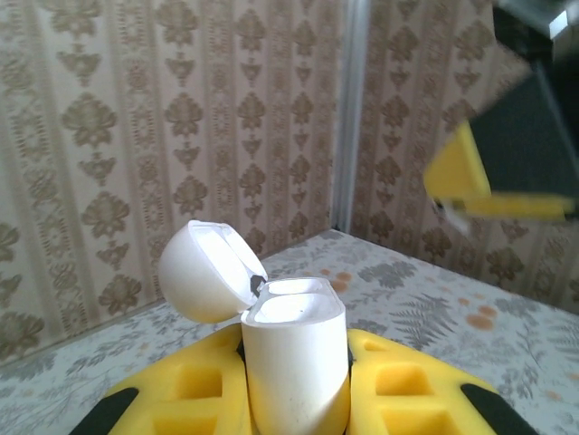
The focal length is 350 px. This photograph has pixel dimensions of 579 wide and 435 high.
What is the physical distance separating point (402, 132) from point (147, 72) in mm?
533

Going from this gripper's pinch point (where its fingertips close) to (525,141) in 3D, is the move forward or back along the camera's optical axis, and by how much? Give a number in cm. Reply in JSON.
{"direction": "forward", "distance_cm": 5.1}

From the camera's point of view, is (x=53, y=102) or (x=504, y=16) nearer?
(x=504, y=16)

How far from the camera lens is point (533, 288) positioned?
675 millimetres

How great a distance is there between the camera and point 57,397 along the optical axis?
1.332ft

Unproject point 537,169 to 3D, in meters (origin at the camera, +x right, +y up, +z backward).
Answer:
(0.099, 0.020, -0.142)

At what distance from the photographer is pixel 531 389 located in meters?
0.435

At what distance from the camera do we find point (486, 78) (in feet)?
2.114

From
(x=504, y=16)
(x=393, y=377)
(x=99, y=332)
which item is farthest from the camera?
(x=99, y=332)

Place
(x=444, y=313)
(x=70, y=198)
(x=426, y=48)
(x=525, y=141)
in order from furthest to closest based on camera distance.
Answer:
(x=426, y=48) > (x=444, y=313) > (x=70, y=198) > (x=525, y=141)

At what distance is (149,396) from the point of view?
0.213 ft

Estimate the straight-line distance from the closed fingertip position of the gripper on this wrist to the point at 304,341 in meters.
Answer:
0.030

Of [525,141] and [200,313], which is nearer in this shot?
[200,313]

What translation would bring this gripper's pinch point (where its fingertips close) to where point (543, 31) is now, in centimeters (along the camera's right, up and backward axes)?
(12.5, 12.9, -8.3)

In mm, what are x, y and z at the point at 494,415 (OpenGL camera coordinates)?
(34, -33, -58)

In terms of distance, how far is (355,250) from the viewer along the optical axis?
2.586ft

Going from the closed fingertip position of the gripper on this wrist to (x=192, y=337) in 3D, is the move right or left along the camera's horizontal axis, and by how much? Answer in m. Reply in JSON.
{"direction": "left", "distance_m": 0.147}

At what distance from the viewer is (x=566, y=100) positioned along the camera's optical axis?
14.6 centimetres

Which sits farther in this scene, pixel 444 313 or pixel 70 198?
pixel 444 313

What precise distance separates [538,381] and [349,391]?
0.513 meters

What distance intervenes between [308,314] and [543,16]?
0.194m

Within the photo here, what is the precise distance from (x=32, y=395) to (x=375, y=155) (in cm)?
75.6

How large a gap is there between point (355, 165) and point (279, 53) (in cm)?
34.0

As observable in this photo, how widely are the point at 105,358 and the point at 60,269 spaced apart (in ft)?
0.462

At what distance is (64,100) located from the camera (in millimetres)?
443

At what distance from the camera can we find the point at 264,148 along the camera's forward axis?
71.1 cm

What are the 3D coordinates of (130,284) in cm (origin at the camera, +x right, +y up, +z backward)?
(-26.5, -10.8, -57.5)
